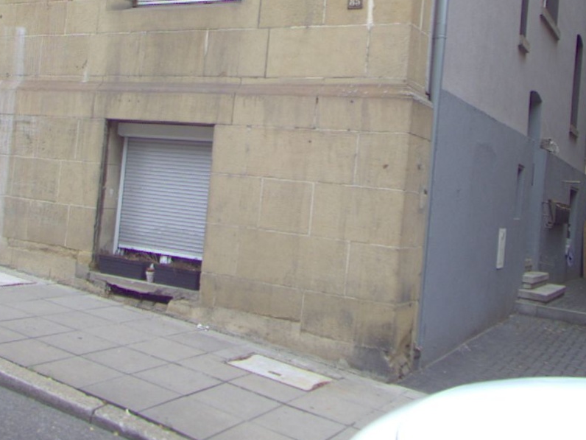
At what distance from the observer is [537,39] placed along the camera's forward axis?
11.1 meters

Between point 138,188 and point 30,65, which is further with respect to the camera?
point 30,65

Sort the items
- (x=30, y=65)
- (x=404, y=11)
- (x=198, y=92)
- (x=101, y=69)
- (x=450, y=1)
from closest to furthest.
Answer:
1. (x=404, y=11)
2. (x=450, y=1)
3. (x=198, y=92)
4. (x=101, y=69)
5. (x=30, y=65)

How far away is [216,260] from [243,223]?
17.6 inches

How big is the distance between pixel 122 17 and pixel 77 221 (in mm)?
2191

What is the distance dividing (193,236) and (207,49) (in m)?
1.85

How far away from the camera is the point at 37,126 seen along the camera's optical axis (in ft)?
26.9

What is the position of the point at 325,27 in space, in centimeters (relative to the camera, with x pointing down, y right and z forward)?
(-170, 30, 659)

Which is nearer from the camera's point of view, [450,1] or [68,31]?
[450,1]

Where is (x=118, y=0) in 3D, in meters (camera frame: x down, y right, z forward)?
(-2.34, -1.93, 7.81)

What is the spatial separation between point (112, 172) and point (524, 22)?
626 cm

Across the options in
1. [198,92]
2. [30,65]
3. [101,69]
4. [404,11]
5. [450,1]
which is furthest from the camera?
[30,65]

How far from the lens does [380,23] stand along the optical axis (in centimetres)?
633

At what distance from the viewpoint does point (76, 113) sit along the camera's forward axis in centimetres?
789

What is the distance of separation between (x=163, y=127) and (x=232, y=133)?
105 centimetres

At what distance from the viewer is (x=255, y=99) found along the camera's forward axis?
22.4 ft

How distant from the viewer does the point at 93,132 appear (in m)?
7.76

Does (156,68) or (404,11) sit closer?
(404,11)

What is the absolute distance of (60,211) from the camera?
26.1 feet

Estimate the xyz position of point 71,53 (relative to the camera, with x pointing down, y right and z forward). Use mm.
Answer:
(-1827, -2549, 8093)

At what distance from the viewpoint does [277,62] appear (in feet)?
22.3

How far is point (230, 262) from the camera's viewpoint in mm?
6918

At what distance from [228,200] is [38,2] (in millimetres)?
3594
